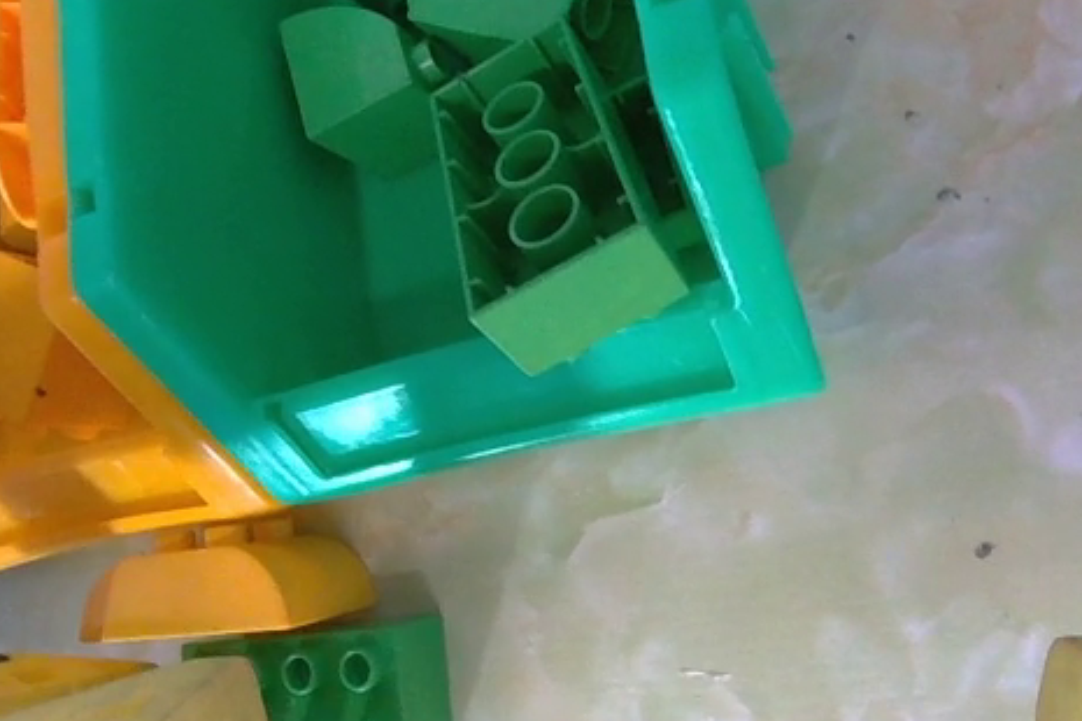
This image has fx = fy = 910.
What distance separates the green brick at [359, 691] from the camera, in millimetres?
198
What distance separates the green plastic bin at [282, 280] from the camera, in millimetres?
198
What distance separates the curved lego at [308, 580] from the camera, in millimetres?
208
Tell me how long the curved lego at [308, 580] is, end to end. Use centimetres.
6.6
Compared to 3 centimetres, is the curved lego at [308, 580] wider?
Nope.
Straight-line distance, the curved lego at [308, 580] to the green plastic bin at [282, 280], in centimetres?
6.9
